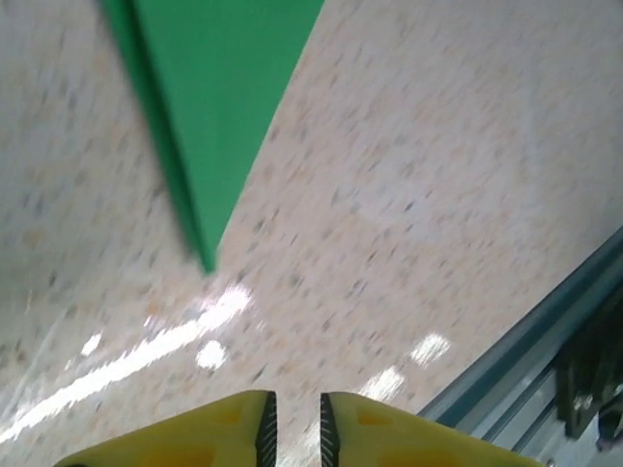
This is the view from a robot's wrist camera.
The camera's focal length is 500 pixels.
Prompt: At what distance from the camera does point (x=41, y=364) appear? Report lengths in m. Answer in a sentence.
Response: The estimated depth of point (x=41, y=364) from the camera is 0.122 meters.

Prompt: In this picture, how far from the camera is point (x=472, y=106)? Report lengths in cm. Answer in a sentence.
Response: From where the picture was taken, point (x=472, y=106) is about 24.3 centimeters away.

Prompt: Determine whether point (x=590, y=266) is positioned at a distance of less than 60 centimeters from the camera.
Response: Yes

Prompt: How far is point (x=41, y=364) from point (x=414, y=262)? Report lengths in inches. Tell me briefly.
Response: Straight-line distance, point (x=41, y=364) to point (x=414, y=262): 6.0 inches.

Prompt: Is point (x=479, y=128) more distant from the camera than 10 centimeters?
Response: Yes

